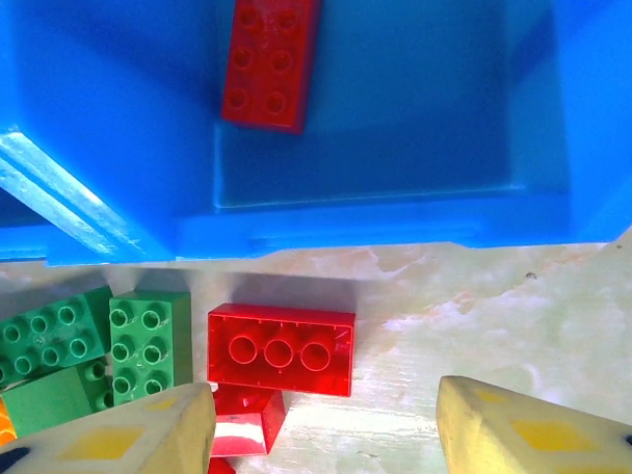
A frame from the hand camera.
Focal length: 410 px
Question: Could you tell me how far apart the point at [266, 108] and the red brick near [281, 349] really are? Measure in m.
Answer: 0.102 m

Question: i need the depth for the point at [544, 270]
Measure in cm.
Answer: 17.4 cm

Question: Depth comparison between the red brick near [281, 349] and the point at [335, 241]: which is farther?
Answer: the red brick near [281, 349]

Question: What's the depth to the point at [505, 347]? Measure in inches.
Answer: 7.0 in

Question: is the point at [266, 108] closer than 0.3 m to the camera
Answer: yes

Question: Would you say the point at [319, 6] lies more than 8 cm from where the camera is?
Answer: yes

